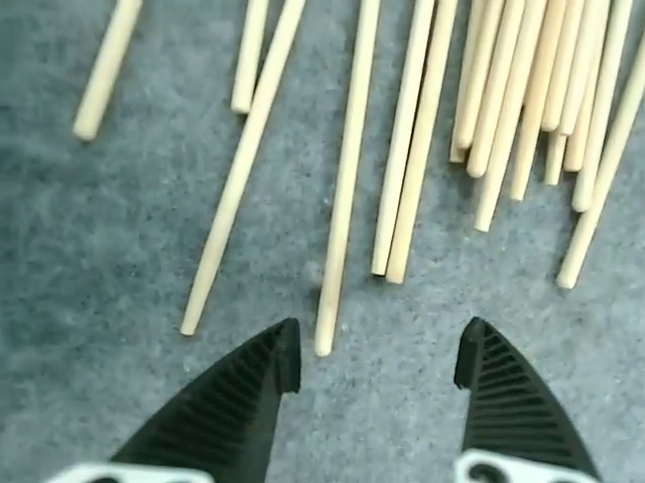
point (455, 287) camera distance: 15.8 cm
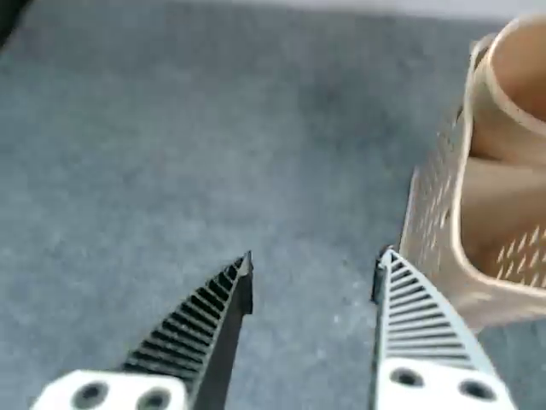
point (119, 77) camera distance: 44.6 cm
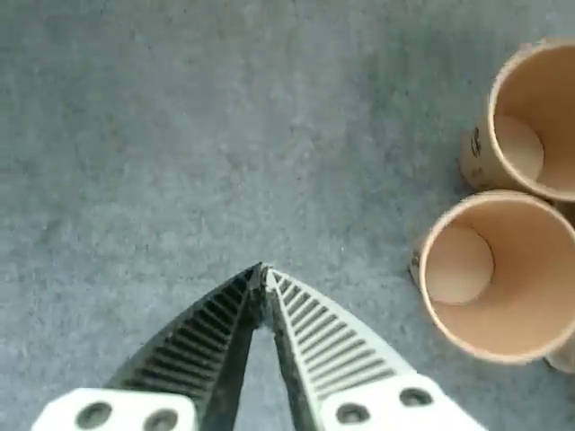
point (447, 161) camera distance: 27.3 cm
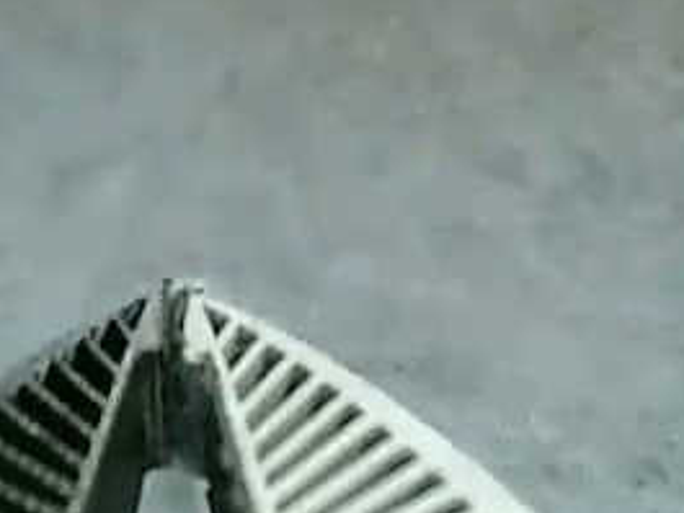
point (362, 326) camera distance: 28.1 cm
